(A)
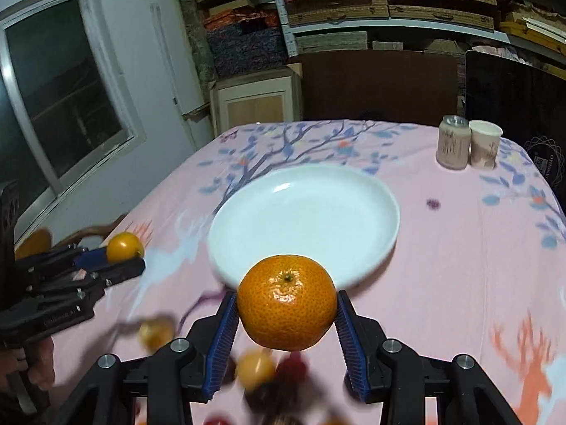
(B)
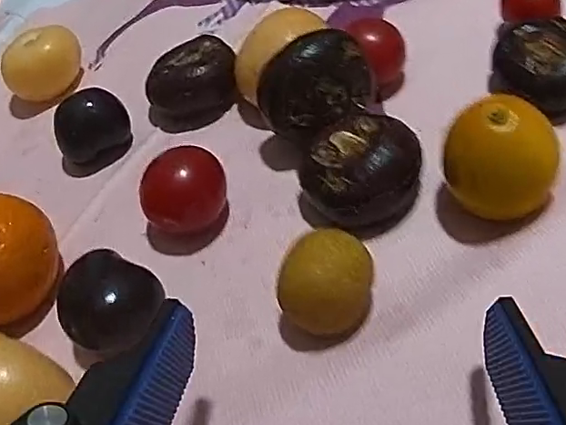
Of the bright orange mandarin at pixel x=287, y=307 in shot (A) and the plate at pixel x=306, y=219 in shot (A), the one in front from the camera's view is the bright orange mandarin.
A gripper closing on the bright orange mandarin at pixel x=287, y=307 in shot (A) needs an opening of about 4.5cm.
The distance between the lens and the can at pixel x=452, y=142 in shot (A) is 37.3cm.
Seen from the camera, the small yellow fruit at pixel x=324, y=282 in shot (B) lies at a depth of 14.3cm.
